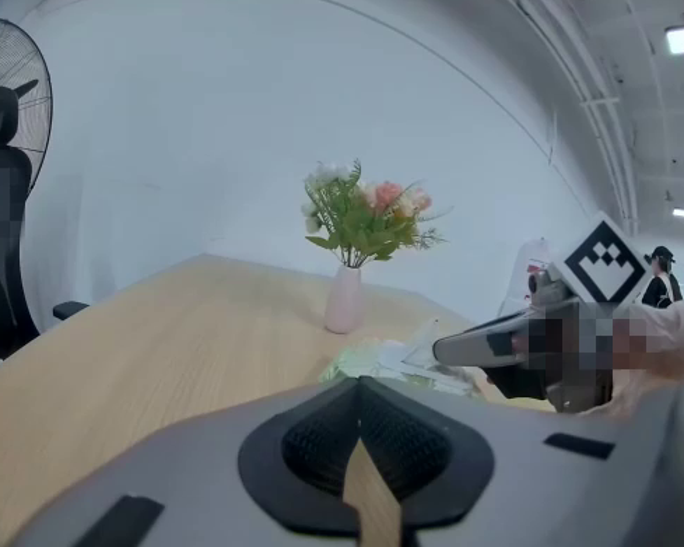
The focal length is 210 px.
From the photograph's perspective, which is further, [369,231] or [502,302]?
[502,302]

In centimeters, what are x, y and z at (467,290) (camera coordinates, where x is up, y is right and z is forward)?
(-10.4, 79.6, 119.9)

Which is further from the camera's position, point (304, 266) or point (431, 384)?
point (304, 266)

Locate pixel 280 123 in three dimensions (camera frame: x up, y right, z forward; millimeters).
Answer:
(599, -254, 739)

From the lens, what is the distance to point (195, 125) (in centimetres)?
64.6

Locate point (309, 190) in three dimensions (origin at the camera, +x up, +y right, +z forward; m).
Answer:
(0.141, -0.056, 0.348)

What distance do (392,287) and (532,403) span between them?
0.811 metres

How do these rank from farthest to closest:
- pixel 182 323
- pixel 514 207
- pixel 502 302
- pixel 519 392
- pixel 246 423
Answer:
pixel 502 302, pixel 514 207, pixel 182 323, pixel 519 392, pixel 246 423

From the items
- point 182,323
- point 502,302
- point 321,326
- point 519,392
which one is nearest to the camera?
point 519,392

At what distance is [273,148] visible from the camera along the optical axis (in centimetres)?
75.4

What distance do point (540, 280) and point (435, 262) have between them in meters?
0.978

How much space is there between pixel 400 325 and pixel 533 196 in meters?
1.752

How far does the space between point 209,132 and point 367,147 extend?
654 millimetres

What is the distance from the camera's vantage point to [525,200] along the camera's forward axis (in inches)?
48.67

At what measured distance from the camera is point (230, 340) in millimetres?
269

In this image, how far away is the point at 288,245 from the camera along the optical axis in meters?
0.845

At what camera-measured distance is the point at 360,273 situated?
0.376 m

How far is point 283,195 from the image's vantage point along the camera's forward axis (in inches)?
31.53

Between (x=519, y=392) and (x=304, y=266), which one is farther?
(x=304, y=266)

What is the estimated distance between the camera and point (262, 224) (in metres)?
0.799

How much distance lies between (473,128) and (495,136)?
232mm

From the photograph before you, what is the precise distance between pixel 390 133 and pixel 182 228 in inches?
38.51

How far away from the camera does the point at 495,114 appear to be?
102.0cm
